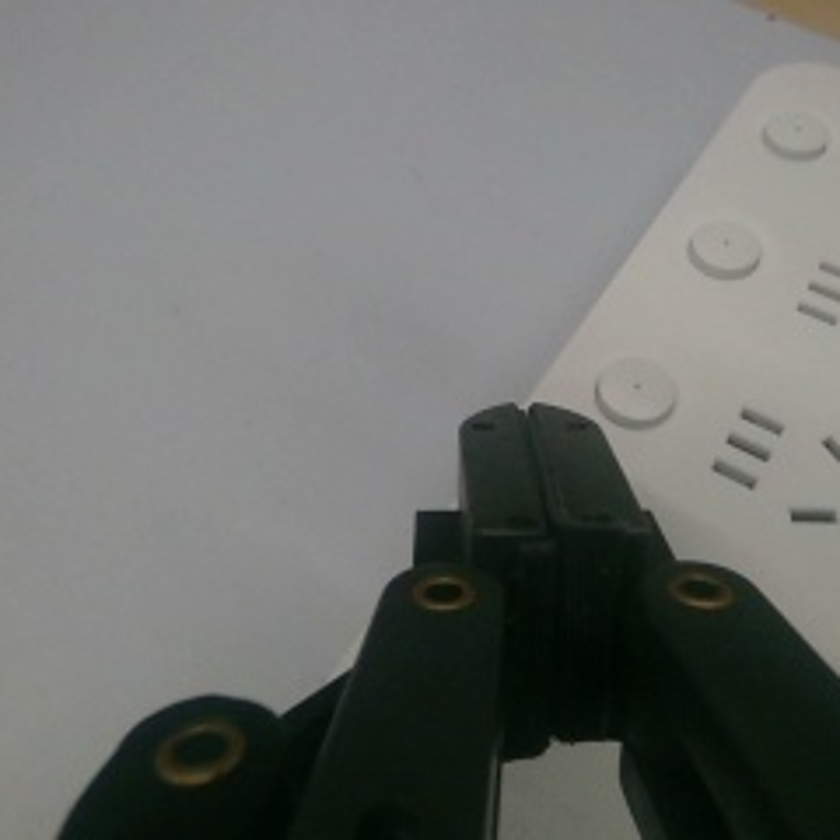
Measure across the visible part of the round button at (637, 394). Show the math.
Physical size ≈ 1.4 cm
Endpoints: (609, 366), (661, 418)
Apparent size = √((661 - 609)² + (418 - 366)²) = 74 px
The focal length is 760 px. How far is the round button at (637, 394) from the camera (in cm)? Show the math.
Distance from the camera = focal length × physical size / apparent size = 760 × 1.4 / 74 = 14.4 cm
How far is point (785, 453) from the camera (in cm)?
13.8
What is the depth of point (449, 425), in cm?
18.1
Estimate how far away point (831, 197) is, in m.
0.172
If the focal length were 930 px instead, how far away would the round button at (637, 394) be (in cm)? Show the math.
Distance from the camera = focal length × physical size / apparent size = 930 × 1.4 / 74 = 17.6 cm
